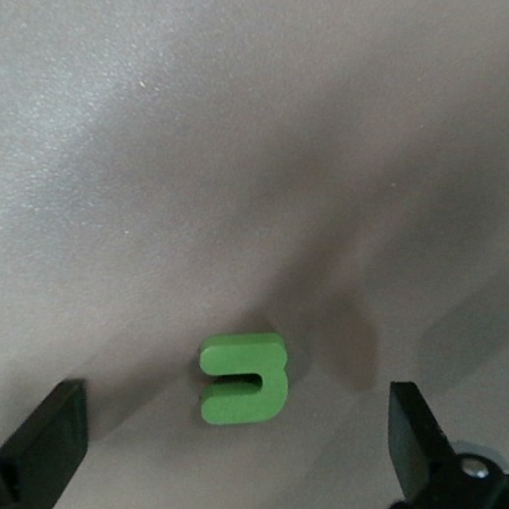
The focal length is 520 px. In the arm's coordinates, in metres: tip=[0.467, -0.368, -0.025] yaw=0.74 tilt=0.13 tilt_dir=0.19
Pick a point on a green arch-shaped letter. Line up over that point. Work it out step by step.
Green arch-shaped letter: at (243, 378)
Spot straight below the gripper: (239, 392)
Gap right in the image ≈ 0.001 m
Gap up in the image ≈ 0.013 m
Image right, in the arm's axes = (cos(yaw), sin(yaw)) = (cos(0.74), sin(0.74)) = (0.738, 0.674)
Image up, in the arm's axes = (-sin(yaw), cos(yaw)) = (-0.674, 0.738)
Move = gap right * image right + gap up * image up = 0.001 * (0.738, 0.674) + 0.013 * (-0.674, 0.738) = (-0.008, 0.010) m
New position = tip + move = (0.467, -0.368) + (-0.008, 0.010) = (0.459, -0.358) m
Length of the move = sqrt((-0.008)^2 + 0.010^2) = 0.013 m
Already lined up (within 0.02 m)? 0.013 < 0.02, so yes
